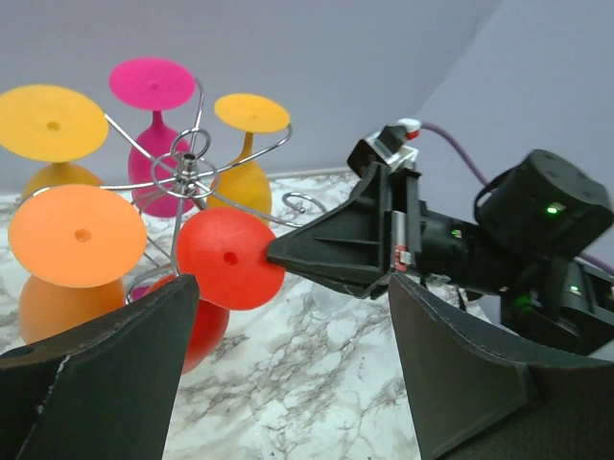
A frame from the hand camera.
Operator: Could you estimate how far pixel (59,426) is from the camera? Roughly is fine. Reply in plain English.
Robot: The depth of pixel (59,426) is 7 centimeters.
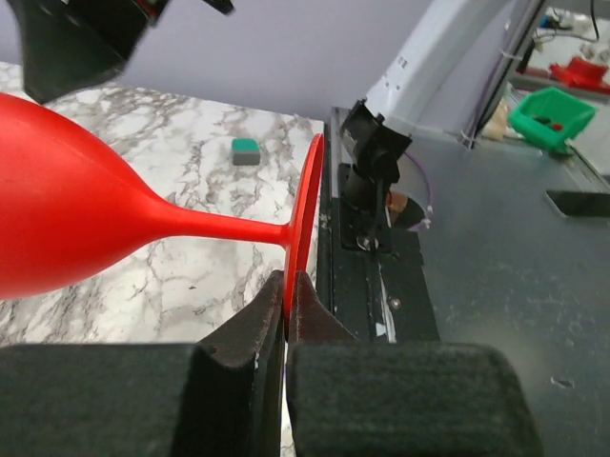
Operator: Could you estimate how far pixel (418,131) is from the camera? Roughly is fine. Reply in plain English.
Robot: The depth of pixel (418,131) is 78 centimeters.
